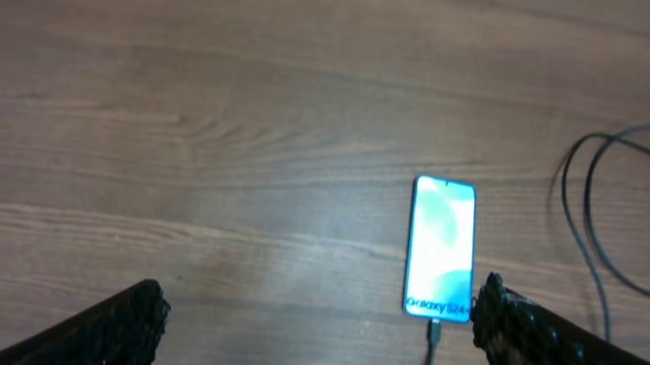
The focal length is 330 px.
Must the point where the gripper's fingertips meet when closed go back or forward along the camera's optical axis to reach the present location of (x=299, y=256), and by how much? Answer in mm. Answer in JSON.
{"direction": "forward", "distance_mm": 261}

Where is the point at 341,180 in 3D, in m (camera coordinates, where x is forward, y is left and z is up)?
(0.385, -0.019, 0.002)

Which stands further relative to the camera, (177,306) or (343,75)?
(343,75)

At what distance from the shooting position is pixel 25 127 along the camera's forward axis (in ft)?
1.16

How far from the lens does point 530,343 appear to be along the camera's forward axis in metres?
0.07

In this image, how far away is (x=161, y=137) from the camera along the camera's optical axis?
1.212ft

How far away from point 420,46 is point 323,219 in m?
0.28

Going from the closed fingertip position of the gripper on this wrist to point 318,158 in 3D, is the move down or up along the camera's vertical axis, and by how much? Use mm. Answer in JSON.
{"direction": "up", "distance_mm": 62}

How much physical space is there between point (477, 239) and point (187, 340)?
334 mm

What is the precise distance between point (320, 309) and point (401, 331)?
9.0 centimetres

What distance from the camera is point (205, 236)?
0.35 metres

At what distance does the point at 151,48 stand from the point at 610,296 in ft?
2.07

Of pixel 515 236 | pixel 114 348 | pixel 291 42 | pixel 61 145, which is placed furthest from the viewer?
pixel 291 42

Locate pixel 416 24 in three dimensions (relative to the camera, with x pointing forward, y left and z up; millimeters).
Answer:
(462, -128, 223)

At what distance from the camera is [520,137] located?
0.44 metres

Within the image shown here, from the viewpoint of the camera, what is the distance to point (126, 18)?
40.3cm

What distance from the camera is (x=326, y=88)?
0.41m

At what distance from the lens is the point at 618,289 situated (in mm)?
398

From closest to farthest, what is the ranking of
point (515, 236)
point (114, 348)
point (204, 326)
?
point (114, 348)
point (204, 326)
point (515, 236)

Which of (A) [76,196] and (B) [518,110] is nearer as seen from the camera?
(A) [76,196]

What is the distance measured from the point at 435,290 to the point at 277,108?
275mm

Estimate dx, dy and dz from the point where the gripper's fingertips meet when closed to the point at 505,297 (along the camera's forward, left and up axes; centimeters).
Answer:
(-0.9, -4.8, 0.4)

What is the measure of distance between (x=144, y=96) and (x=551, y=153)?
51.8 centimetres

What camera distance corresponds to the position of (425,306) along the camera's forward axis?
0.35m

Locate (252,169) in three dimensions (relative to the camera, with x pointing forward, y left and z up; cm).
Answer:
(37.4, 8.3, 1.5)

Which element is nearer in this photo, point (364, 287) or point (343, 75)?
point (364, 287)

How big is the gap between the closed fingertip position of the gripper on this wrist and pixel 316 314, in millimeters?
269
